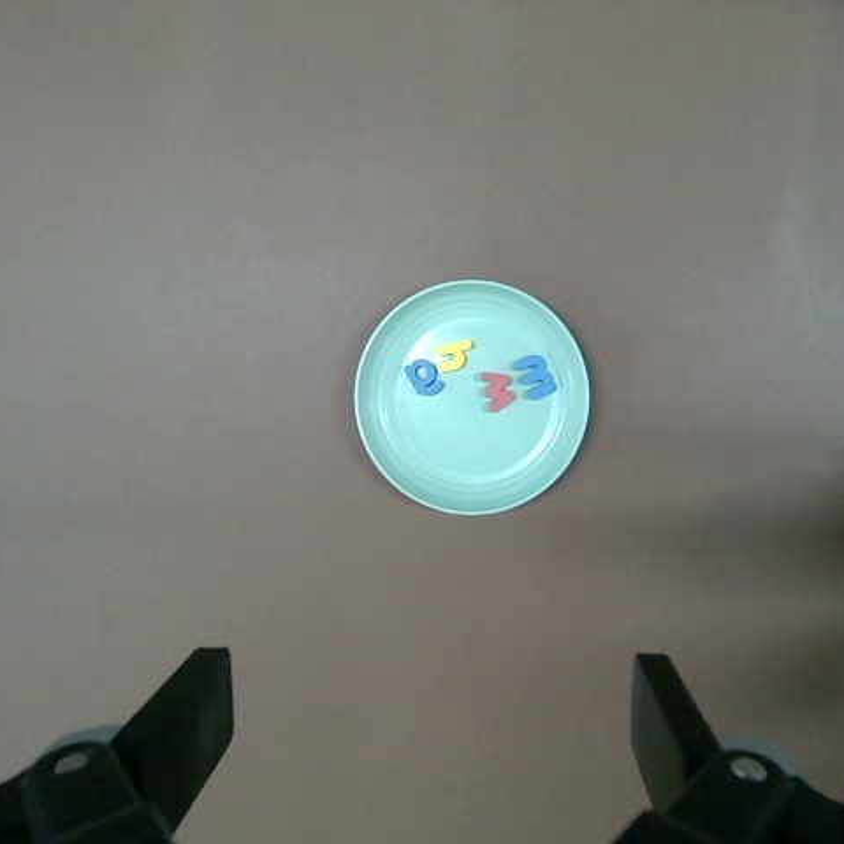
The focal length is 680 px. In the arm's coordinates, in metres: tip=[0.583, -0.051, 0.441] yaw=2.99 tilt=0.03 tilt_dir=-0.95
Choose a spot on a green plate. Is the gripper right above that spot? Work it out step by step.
Green plate: pixel (468, 443)
Where the gripper would land: (475, 466)
Error right in the picture ~ -0.006 m
Error up in the picture ~ 0.020 m
Picture right, in the arm's axes = (cos(yaw), sin(yaw)) = (cos(2.99), sin(2.99)) = (-0.989, 0.151)
Picture up, in the arm's axes = (-sin(yaw), cos(yaw)) = (-0.151, -0.989)
Move = error right * picture right + error up * picture up = -0.006 * (-0.989, 0.151) + 0.020 * (-0.151, -0.989) = (0.003, -0.021) m
Goal = tip + move = (0.583, -0.051) + (0.003, -0.021) = (0.586, -0.072) m
Length of the move = sqrt(0.003**2 + (-0.021)**2) = 0.021 m
Lined up (within 0.02 m)? 0.021 >= 0.02, so no
